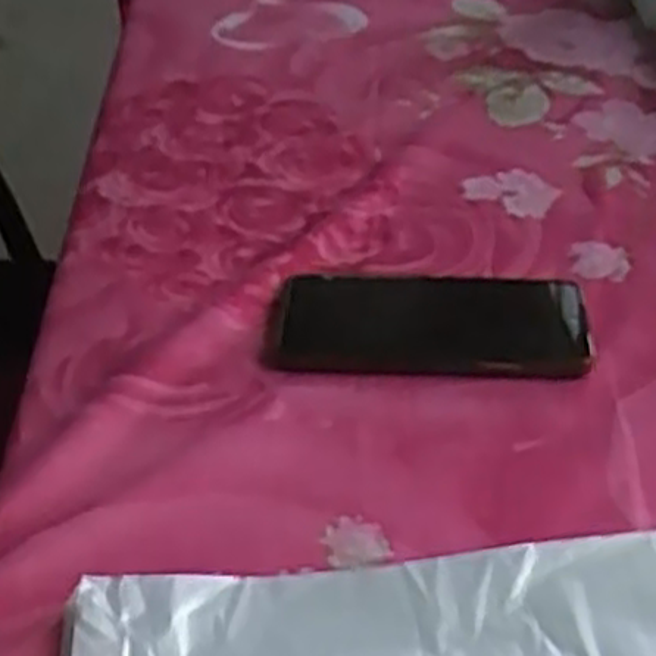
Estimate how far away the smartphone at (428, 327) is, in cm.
58.5
